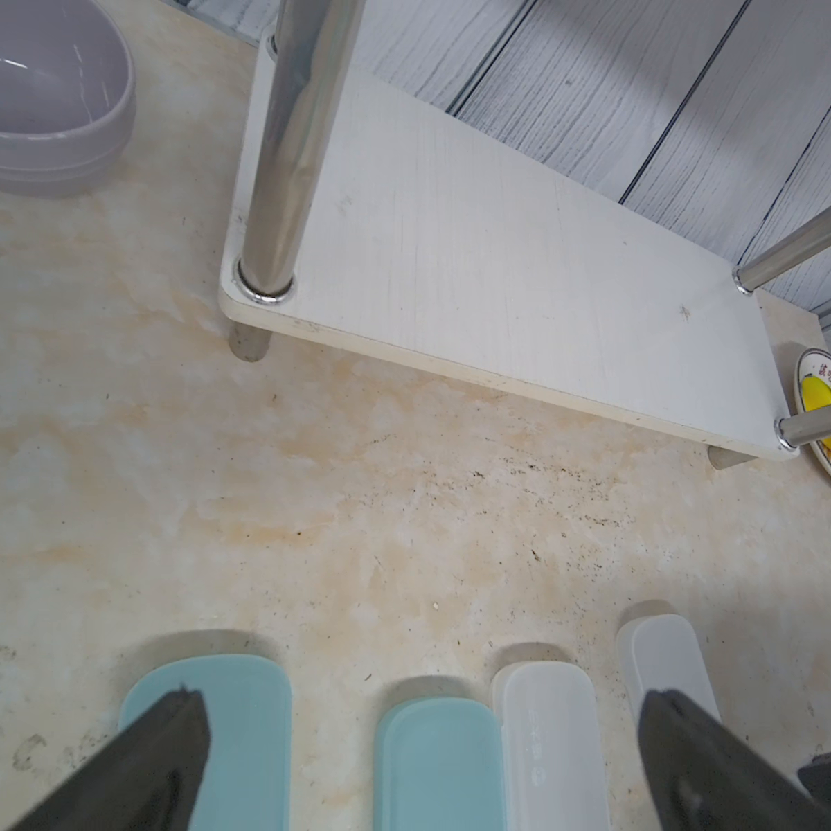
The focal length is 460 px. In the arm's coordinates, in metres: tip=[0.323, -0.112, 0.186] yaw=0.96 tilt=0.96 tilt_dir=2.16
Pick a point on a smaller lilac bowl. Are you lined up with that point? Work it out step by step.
Smaller lilac bowl: pixel (3, 82)
Spot straight below the gripper: (262, 672)
Error right in the picture ≈ -0.169 m
Error up in the picture ≈ 0.274 m
Picture right, in the arm's axes = (cos(yaw), sin(yaw)) = (cos(0.96), sin(0.96)) = (0.574, 0.819)
Picture up, in the arm's axes = (-sin(yaw), cos(yaw)) = (-0.819, 0.574)
Move = error right · picture right + error up · picture up = -0.169 · (0.574, 0.819) + 0.274 · (-0.819, 0.574) = (-0.321, 0.019) m
New position = tip + move = (0.323, -0.112) + (-0.321, 0.019) = (0.002, -0.093) m
Length of the move = √((-0.321)² + 0.019²) = 0.322 m
Lined up (within 0.02 m)? 0.322 ≥ 0.02, so no
